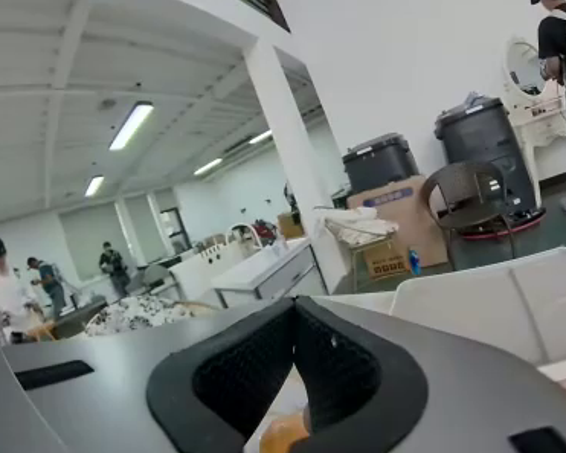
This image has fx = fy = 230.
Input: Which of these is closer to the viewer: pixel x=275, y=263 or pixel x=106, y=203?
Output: I'd say pixel x=275, y=263.
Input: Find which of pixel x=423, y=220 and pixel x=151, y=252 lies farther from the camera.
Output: Pixel x=151, y=252 is the farther one.
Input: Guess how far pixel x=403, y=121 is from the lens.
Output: About 1.97 m.
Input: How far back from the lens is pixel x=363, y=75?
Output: That's 2.00 m.
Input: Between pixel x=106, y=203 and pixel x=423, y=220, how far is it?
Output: The distance is about 5.78 m.
